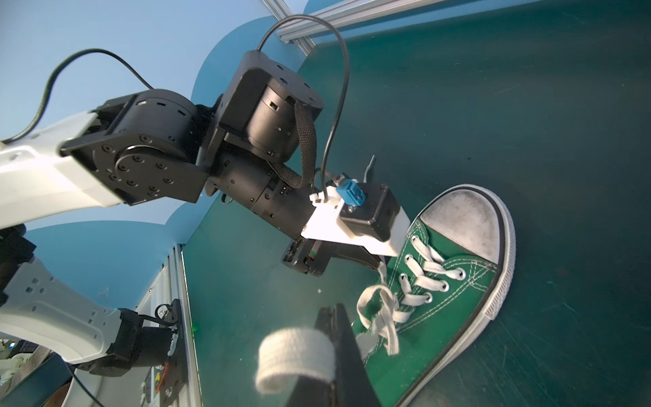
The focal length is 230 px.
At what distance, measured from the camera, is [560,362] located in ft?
0.526

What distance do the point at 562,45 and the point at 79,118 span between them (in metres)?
0.452

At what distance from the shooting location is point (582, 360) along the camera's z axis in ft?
0.509

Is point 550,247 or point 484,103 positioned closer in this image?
point 550,247

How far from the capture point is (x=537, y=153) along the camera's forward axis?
220 mm

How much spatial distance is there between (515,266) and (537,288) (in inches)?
0.77

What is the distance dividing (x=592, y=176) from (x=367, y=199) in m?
0.193

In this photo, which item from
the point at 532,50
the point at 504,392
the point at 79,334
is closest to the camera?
the point at 504,392

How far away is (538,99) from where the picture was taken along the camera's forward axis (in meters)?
0.239

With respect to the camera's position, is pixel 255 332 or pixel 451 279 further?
pixel 255 332

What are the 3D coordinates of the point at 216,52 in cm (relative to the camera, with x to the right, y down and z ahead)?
(-30.0, -33.8, 62.1)

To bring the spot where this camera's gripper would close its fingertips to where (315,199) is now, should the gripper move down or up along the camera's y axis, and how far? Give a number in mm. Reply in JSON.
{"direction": "up", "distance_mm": 40}

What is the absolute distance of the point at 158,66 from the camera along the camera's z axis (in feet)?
1.867

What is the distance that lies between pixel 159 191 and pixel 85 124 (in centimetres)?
6.2

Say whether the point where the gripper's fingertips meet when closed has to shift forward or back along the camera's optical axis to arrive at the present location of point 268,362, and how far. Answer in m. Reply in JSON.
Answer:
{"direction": "back", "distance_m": 0.021}

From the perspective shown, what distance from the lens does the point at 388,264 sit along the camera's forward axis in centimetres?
22.9

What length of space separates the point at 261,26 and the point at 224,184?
644mm

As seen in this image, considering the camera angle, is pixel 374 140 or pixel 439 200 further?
pixel 374 140

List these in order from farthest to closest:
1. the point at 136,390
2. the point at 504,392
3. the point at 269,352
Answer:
1. the point at 136,390
2. the point at 504,392
3. the point at 269,352

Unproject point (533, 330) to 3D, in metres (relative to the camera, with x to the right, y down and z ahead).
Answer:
(0.156, 0.102, 0.174)

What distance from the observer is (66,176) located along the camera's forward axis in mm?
167

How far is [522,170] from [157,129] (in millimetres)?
309

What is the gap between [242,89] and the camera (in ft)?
0.514

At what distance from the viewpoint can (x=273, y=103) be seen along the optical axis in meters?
0.164

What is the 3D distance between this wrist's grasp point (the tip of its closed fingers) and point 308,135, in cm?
11.8

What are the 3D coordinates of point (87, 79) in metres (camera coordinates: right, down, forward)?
(-0.534, -0.222, 0.511)

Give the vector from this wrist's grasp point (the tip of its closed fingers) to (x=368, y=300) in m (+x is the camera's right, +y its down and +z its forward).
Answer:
(0.040, 0.051, 0.124)
